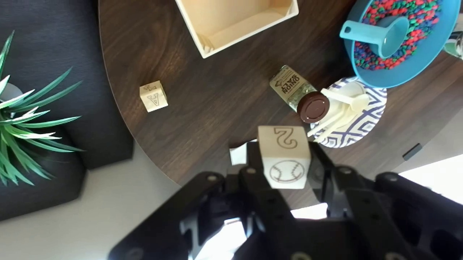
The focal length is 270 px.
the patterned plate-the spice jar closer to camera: The spice jar
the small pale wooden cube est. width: 0.029 m
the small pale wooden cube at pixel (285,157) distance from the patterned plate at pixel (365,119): 0.411 m
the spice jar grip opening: 0.042 m
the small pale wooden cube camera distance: 0.149 m
